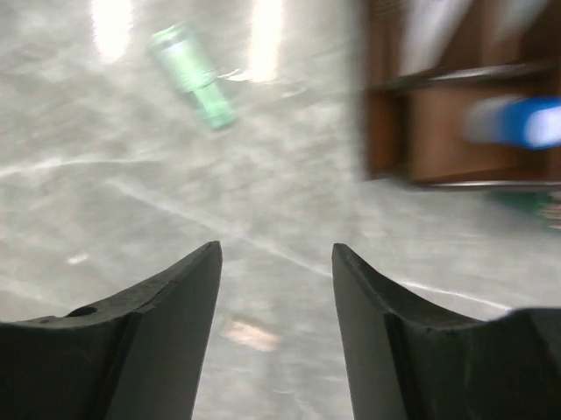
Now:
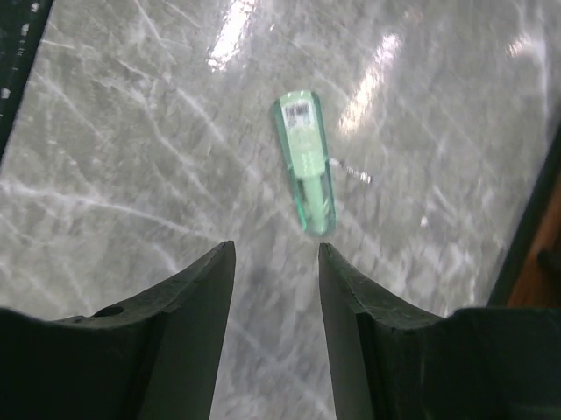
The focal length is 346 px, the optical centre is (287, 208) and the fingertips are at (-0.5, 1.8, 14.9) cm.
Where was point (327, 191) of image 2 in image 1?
[215, 95]
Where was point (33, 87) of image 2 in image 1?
out of view
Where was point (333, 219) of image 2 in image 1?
[227, 114]
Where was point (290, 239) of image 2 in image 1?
[202, 140]
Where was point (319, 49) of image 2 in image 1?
out of view
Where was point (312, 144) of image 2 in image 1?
[191, 64]
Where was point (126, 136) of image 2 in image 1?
[53, 107]
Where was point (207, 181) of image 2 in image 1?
[127, 121]
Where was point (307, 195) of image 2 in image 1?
[200, 102]
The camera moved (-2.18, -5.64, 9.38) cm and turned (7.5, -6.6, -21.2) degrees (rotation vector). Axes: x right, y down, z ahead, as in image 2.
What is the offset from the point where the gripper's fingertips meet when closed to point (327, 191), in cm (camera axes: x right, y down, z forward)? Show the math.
Same point in image 1: (215, 95)
Lens distortion: small
With the camera's turn undone = (215, 95) rotated by (-7.5, 6.6, 21.2) degrees = (292, 133)
Disparity in y = 133 - 191 = -58 px
Pixels from centre = 133 - 208 = -75 px
Depth = (focal length * move down - pixels from centre * move ahead) / disparity = (346 * (-5.64) - (-75) * 9.38) / (-58) = (-1951.44 - (-703.5)) / (-58) = -1247.94 / (-58) = 21.5 cm
Right of the camera = (x - centre x) * depth / focal length = (327 - 287) * 21.5 / 346 = 2.5 cm
Down from the camera = (y - centre y) * depth / focal length = (191 - 208) * 21.5 / 346 = -1.1 cm
Offset = (right, down, depth) - fingertips = (2.5, -1.1, 21.5) - (-0.5, 1.8, 14.9) = (3.0, -2.9, 6.6) cm
If I closed now, would that point be between the fingertips? no
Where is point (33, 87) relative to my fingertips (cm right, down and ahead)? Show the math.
Same point in image 1: out of view, so can't triangulate
Depth by eye: about 20.3 cm
Right of the camera: about -15.1 cm
Down from the camera: about -7.2 cm
Offset = (right, down, depth) - fingertips = (-15.1, -7.2, 20.3) - (-0.5, 1.8, 14.9) = (-14.6, -9.0, 5.4) cm
If I closed now, would that point be between the fingertips? no
